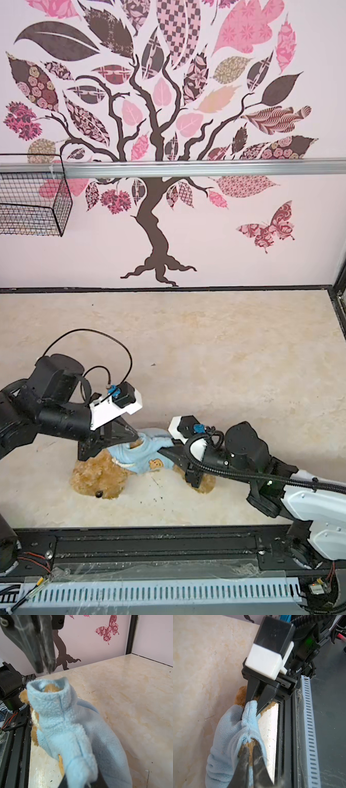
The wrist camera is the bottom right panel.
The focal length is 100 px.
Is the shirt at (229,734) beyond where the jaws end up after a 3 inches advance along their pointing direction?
No.
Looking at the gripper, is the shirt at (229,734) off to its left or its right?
Left.
